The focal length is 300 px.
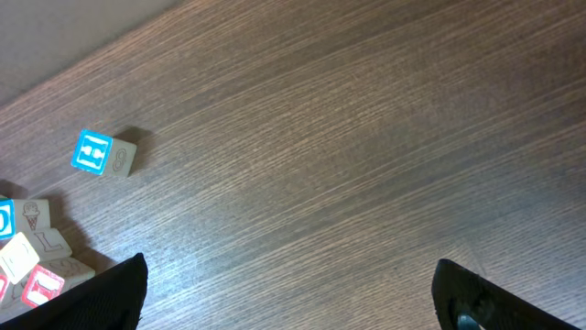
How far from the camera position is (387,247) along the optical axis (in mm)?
218

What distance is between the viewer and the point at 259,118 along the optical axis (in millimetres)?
244

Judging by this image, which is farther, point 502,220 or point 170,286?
point 170,286

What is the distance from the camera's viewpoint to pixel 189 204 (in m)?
0.245

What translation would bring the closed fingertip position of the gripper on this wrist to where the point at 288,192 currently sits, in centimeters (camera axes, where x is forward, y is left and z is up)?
(13.9, 0.1, 1.3)

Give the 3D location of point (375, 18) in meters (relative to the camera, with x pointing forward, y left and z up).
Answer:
(0.239, -0.069, 0.118)

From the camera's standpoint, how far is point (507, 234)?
20.7 cm

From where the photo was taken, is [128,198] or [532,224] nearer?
[532,224]

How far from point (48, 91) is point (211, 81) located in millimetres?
163

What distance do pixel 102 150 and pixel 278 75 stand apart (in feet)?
0.496

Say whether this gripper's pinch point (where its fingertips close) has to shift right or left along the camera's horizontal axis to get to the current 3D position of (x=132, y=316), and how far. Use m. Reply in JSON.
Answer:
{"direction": "left", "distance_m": 0.046}

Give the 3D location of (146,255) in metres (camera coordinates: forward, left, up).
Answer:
(0.245, 0.119, -0.076)

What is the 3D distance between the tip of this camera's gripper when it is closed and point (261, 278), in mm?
147

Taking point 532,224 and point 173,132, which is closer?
point 532,224

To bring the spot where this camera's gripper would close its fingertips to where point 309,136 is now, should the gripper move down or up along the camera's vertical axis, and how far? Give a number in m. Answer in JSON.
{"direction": "up", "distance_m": 0.057}

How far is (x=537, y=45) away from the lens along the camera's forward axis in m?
0.218

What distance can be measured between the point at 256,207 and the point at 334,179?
6.5 centimetres

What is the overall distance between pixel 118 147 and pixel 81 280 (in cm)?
11.1

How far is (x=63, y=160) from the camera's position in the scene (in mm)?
267

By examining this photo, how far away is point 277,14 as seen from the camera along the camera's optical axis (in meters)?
0.252

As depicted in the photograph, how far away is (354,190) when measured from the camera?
0.743 ft

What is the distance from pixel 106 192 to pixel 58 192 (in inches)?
1.93

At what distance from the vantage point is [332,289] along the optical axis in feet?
0.724

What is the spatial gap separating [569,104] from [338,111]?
164 mm

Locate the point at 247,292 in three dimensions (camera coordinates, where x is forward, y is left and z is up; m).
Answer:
(0.230, 0.033, -0.100)
